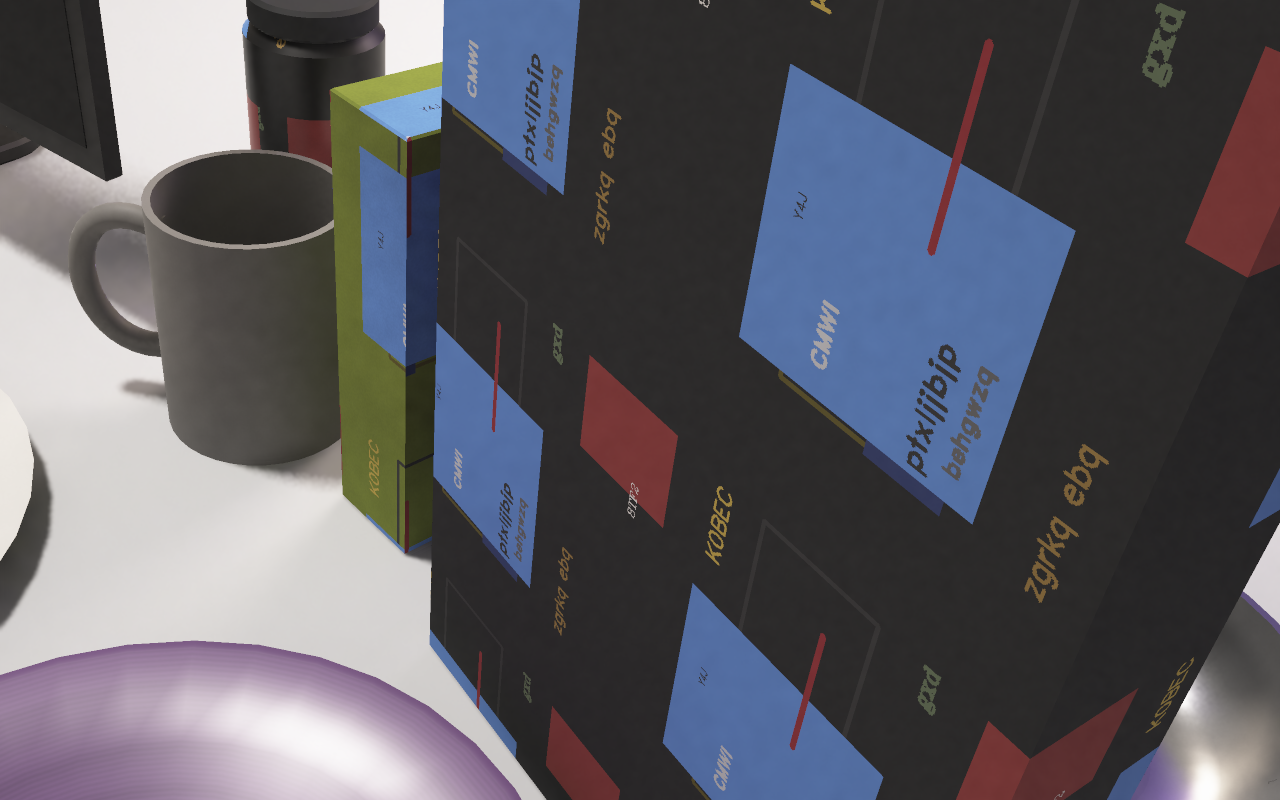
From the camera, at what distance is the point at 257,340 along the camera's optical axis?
48.0cm

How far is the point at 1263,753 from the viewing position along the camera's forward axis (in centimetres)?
42.8

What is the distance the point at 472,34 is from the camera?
0.310m

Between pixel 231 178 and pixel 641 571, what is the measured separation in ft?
0.931

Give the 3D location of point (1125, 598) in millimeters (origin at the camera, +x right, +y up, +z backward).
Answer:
(77, -32, -211)

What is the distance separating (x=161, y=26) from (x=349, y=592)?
51.3 cm

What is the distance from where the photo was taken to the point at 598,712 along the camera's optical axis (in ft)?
1.180

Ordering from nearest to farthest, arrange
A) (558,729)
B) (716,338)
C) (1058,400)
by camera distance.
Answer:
(1058,400), (716,338), (558,729)

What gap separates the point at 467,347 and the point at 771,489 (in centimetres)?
12.4

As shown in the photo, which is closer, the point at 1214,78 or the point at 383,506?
the point at 1214,78

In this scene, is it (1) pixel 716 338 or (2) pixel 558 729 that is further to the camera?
(2) pixel 558 729

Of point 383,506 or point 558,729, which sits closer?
point 558,729

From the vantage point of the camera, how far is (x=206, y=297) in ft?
1.539

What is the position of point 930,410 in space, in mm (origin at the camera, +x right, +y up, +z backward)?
(49, -2, -223)

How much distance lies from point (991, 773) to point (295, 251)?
317mm

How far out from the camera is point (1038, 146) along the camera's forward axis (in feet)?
0.623

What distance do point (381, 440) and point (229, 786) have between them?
0.419 ft

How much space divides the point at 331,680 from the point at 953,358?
0.263m

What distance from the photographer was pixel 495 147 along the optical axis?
317 mm

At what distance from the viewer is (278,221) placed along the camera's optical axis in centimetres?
53.1

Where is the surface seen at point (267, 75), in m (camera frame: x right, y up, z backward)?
(-0.173, 0.150, -0.615)

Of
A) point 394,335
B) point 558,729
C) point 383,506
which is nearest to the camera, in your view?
point 558,729

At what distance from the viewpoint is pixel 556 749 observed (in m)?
0.390
